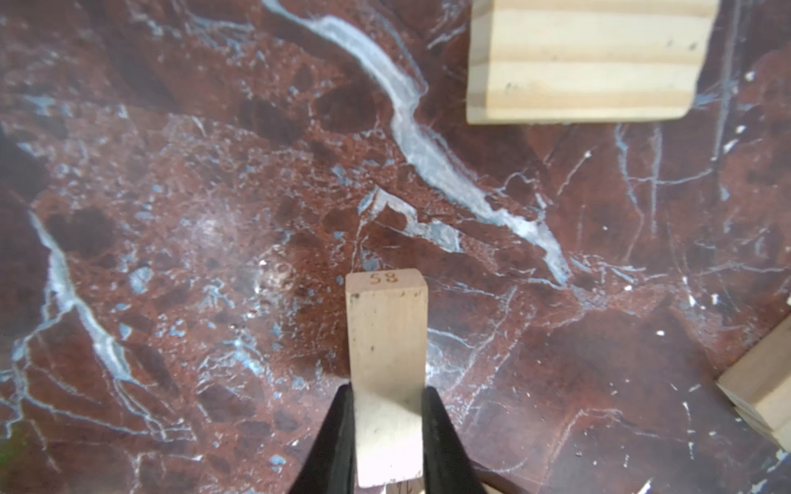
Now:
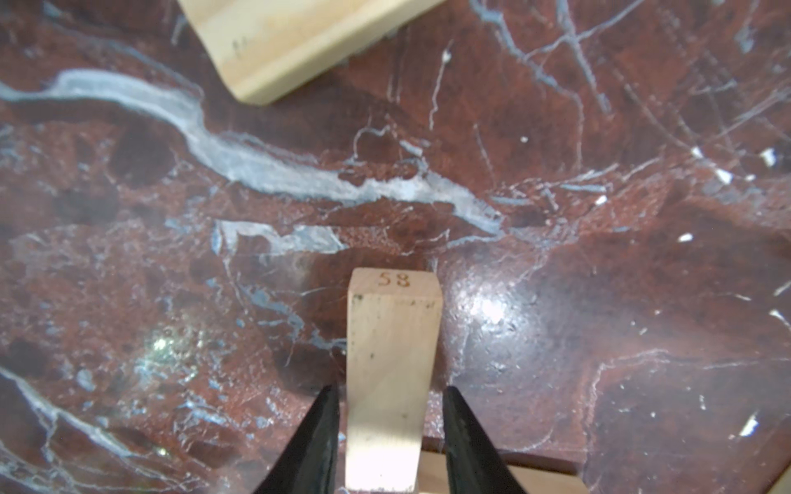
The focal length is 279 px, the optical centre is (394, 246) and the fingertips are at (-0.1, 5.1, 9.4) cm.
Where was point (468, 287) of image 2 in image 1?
[526, 317]
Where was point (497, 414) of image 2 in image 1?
[496, 432]
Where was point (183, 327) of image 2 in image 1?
[284, 264]
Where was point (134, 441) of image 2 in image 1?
[144, 364]
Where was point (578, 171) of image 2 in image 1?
[624, 263]
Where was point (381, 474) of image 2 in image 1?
[391, 465]
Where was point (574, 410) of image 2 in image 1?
[548, 444]
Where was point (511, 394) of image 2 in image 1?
[514, 417]
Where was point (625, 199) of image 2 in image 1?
[640, 293]
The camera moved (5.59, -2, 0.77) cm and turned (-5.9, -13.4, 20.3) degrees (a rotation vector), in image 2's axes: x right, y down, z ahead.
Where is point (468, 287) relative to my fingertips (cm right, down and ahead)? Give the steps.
Match in image 1: (526, 317)
Lens distortion: small
Corrected for the turn = (526, 317) rotated by (5.9, 13.4, -20.3) degrees = (629, 227)
Disparity in x = 629 - 468 = 161 px
Pixels from centre = 629 - 394 = 235 px
Depth = (focal length * move right - pixels from centre * move ahead) / disparity = (279 * 5.59 - 235 * 0.77) / 161 = (1559.61 - 180.95) / 161 = 1378.66 / 161 = 8.6 cm
Right of the camera = (x - centre x) * depth / focal length = (468 - 394) * 8.6 / 279 = 2.3 cm
Down from the camera = (y - centre y) * depth / focal length = (287 - 246) * 8.6 / 279 = 1.3 cm
From the fingertips = (right, down, depth) - fingertips = (2.3, 1.3, 8.6) - (-0.1, 5.1, 9.4) = (2.4, -3.8, -0.8) cm
Would closing now pinch that exact spot? no
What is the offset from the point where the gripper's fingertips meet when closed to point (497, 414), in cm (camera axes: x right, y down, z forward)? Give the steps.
Match in image 1: (496, 432)
Lens distortion: small
Corrected for the turn = (496, 432) rotated by (5.9, 13.4, -20.3) degrees = (631, 356)
Disparity in x = 631 - 497 = 134 px
Pixels from centre = 631 - 394 = 237 px
Depth = (focal length * move right - pixels from centre * move ahead) / disparity = (279 * 5.59 - 237 * 0.77) / 134 = (1559.61 - 182.49) / 134 = 1377.12 / 134 = 10.3 cm
Right of the camera: about 3.8 cm
Down from the camera: about 5.8 cm
From the fingertips = (right, down, depth) - fingertips = (3.8, 5.8, 10.3) - (-0.1, 5.1, 9.4) = (3.9, 0.7, 0.9) cm
Would closing now pinch that exact spot? maybe
